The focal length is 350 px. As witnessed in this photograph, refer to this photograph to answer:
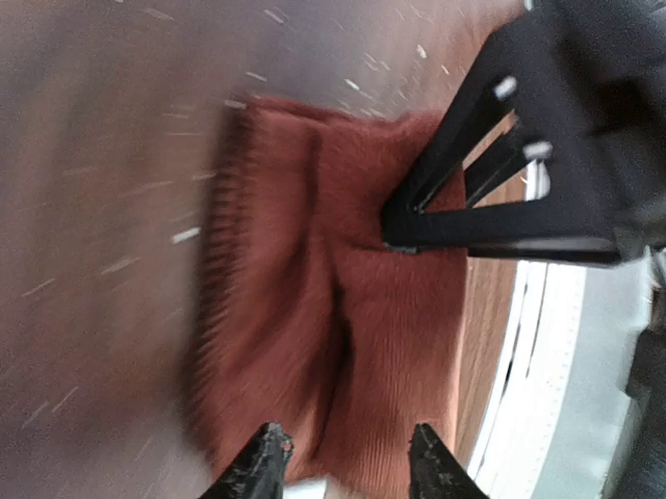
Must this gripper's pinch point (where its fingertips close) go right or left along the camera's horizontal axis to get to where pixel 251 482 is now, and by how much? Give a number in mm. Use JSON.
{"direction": "left", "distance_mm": 22}

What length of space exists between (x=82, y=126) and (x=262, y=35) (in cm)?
9.1

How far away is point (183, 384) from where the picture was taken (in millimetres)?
121

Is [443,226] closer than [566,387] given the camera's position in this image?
Yes

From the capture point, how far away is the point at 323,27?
0.156 metres

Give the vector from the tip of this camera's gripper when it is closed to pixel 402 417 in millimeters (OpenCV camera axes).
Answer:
(23, 10, 36)

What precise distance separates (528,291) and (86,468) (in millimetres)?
284

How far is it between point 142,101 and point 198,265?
0.233ft

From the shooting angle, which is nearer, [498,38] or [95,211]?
[498,38]

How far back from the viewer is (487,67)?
0.084 m

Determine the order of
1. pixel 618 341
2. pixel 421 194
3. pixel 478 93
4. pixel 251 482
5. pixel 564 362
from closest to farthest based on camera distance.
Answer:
pixel 251 482 < pixel 478 93 < pixel 421 194 < pixel 564 362 < pixel 618 341

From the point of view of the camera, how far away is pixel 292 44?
0.147 meters

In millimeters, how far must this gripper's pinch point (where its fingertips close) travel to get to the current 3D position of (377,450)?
47

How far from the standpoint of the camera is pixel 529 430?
0.239 metres

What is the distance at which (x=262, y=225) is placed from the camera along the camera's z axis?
0.439 feet

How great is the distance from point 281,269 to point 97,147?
0.089 metres

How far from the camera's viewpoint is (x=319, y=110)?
0.149 m

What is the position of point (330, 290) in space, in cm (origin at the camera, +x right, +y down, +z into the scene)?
(-0.5, 1.3, 14.5)

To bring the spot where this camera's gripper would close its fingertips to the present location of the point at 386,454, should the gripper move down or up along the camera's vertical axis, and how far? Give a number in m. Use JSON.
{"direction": "down", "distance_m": 0.028}

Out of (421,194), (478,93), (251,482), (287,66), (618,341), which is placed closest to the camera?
(251,482)

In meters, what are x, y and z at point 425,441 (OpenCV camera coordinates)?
(0.022, 0.048, 0.083)

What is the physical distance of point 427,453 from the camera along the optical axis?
7.8 centimetres

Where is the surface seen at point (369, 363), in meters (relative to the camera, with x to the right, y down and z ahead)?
(0.011, 0.042, 0.137)

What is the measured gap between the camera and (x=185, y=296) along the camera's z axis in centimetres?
12.3

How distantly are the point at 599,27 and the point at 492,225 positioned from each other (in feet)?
0.186

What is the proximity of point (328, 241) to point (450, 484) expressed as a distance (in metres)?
0.103

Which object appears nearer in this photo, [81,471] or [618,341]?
[81,471]
